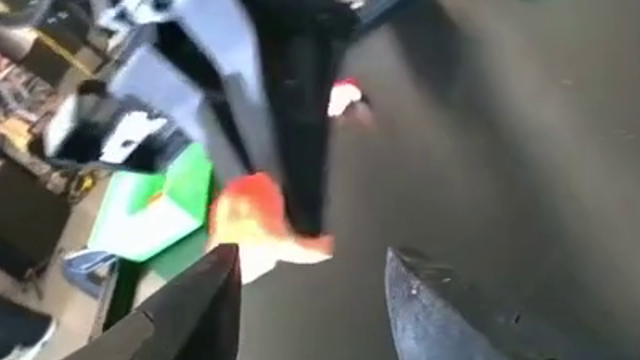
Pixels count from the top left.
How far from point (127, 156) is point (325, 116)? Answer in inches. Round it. 4 inches.
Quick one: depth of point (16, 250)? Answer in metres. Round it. 3.19 metres.
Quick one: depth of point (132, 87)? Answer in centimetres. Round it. 17 centimetres.
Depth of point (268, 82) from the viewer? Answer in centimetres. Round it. 14 centimetres.
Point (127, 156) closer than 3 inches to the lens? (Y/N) N.
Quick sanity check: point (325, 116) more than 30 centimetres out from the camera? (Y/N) N.
